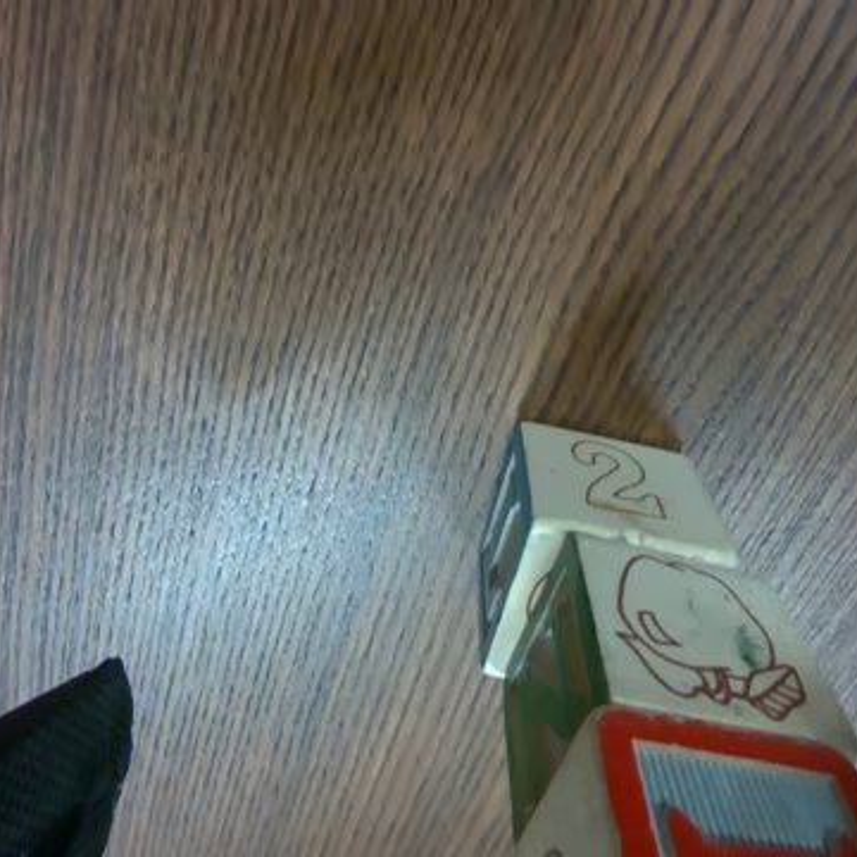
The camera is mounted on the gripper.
Prompt: If y coordinates were measured upward from the bottom edge of the photo, which of the tower at (682,632) or the red-framed cube at (741,798) would have the smaller y?
Response: The red-framed cube.

Prompt: Facing the same way as the lens, would the red-framed cube at (741,798) be off to your left or right?
Response: Right.

